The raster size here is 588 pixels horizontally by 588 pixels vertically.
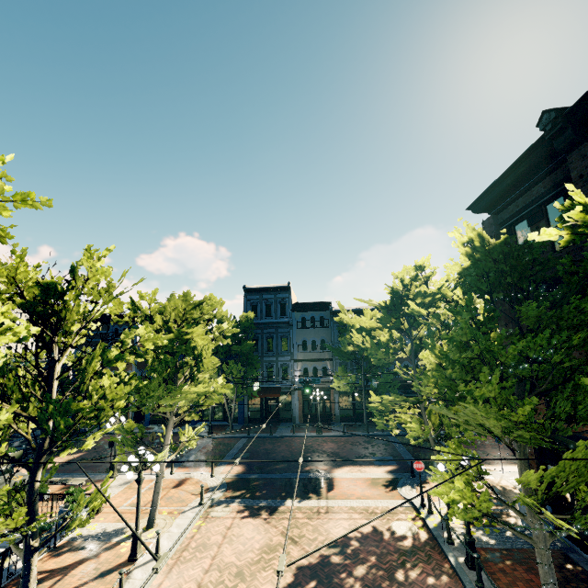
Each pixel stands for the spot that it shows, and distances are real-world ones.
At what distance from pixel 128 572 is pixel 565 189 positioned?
1948cm

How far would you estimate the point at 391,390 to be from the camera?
2522 centimetres

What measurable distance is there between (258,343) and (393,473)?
1844cm

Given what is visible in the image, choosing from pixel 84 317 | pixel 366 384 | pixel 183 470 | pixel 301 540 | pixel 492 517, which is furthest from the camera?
pixel 366 384

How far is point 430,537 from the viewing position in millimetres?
11320

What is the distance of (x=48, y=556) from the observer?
10.9m

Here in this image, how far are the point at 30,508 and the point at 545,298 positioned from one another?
1562 cm

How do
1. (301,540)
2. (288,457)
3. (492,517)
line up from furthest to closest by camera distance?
(288,457) → (301,540) → (492,517)

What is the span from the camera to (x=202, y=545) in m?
11.4

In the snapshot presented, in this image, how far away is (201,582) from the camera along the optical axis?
9.55 m

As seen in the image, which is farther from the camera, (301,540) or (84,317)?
(301,540)

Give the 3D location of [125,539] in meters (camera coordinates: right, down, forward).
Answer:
(-6.69, 9.76, 11.67)

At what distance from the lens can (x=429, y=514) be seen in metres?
12.6

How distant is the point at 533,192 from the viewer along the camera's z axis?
1140 centimetres

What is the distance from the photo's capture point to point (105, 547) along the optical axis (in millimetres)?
11320

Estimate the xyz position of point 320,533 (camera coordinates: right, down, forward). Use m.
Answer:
(1.06, 9.65, 11.86)

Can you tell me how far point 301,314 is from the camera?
3192cm

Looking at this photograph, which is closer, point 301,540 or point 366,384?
point 301,540

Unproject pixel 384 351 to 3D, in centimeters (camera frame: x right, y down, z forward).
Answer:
(459, 291, 1492)

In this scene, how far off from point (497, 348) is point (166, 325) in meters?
11.5

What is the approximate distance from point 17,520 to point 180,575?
6.07 meters

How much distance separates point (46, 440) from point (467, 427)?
11556 millimetres

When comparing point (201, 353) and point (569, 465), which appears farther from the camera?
point (201, 353)
